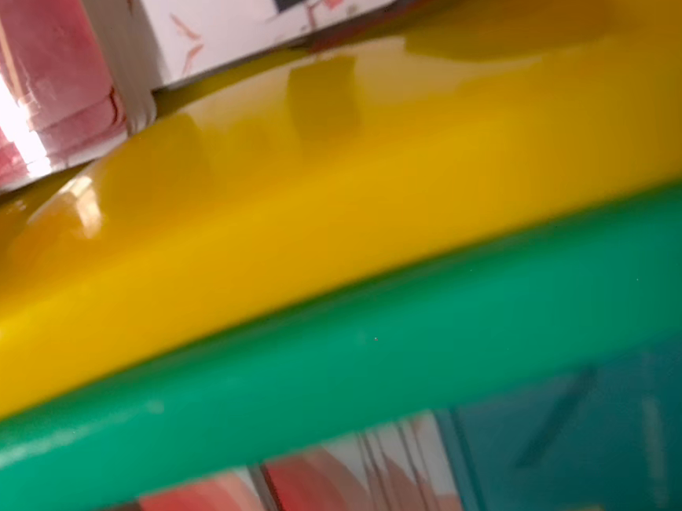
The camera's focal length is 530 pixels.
Between pixel (315, 297) and the chip at (606, 451), how far is it? Around 9.9 cm.
Along the viewing direction, how far away is the chip at (606, 451)? Around 12.7 cm.
Say whether pixel (315, 297) sits closer to the lens than pixel (654, 493) does. Yes or no? Yes.
